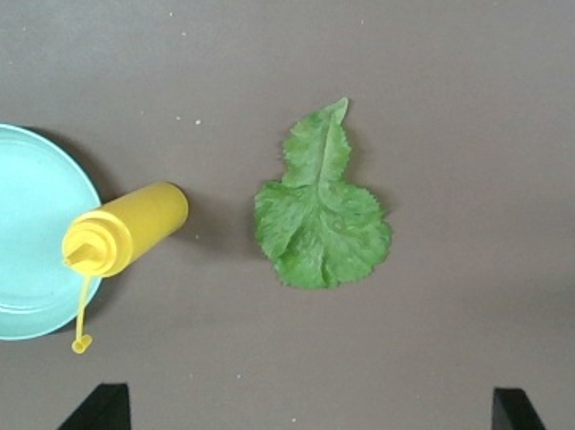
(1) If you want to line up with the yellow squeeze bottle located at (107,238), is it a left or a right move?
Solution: left
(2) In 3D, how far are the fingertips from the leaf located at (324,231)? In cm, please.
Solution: 38.4
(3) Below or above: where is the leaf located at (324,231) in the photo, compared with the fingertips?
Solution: above
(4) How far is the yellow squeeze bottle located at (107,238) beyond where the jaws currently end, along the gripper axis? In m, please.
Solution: 0.246
